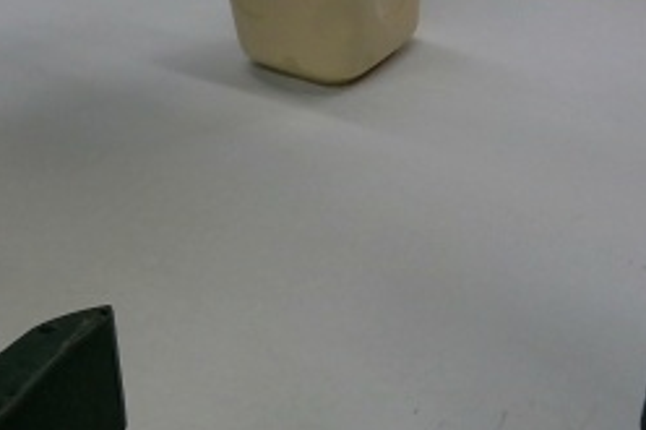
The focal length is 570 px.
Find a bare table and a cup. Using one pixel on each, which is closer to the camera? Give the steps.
Bare table: at (365, 238), depth ≈ 21.1 cm
Cup: at (326, 24), depth ≈ 26.2 cm
Compare the depths: 21.1 < 26.2
Closer: bare table
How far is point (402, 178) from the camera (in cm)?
23.4
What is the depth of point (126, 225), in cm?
22.9
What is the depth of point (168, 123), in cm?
28.3
